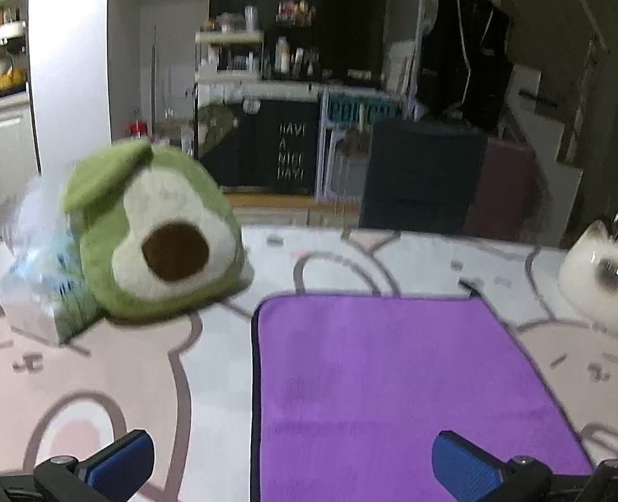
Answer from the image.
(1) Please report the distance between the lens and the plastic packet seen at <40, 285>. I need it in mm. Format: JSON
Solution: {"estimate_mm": 342}
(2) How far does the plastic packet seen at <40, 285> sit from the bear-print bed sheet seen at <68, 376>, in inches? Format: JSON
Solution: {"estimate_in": 3.6}
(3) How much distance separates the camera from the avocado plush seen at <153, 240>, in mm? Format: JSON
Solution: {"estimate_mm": 392}
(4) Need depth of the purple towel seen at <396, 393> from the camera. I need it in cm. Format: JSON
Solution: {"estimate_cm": 34.3}
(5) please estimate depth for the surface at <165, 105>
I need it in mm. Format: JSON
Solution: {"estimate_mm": 2267}
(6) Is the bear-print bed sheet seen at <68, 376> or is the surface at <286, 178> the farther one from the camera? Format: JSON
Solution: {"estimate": "surface at <286, 178>"}
